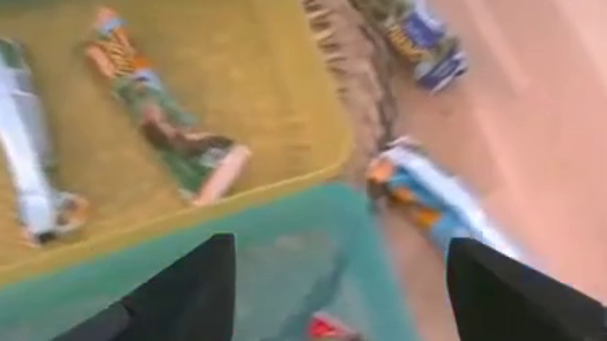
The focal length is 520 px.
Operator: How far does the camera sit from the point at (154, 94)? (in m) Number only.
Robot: 0.286
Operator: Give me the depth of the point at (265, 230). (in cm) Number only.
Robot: 27.4
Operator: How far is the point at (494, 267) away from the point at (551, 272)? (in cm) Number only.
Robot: 24.2
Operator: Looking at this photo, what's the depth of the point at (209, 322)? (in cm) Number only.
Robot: 9.1
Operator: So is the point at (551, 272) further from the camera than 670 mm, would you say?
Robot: nope
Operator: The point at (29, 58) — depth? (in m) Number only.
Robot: 0.319
